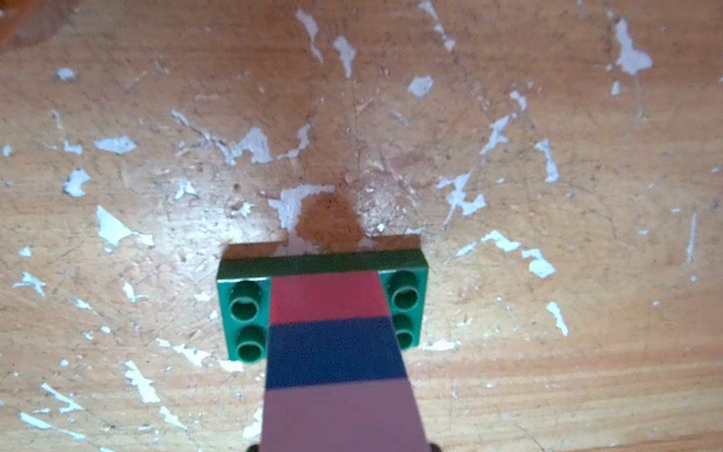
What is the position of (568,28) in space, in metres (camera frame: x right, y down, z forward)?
(0.047, -0.042, 0.098)

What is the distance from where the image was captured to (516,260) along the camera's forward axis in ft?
0.421

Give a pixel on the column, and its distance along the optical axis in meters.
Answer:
(333,348), 0.096 meters

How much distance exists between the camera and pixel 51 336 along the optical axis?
0.387 ft

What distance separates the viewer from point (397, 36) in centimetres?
9.3

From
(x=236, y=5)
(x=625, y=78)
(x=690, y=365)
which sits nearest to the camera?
(x=236, y=5)

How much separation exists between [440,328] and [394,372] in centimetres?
5.0

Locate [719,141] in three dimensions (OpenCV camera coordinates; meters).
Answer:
(0.096, -0.021, 0.118)

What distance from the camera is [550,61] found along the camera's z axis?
10.1cm

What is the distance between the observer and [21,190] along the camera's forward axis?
0.317 ft

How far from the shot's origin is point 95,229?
0.104 metres

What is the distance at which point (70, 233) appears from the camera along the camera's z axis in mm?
104

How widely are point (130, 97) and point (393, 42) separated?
0.198 ft

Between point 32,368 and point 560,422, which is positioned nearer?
point 32,368

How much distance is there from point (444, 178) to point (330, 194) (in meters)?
0.031

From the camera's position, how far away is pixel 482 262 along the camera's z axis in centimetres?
12.6

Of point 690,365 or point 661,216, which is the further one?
point 690,365

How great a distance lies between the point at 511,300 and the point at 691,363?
0.282 feet
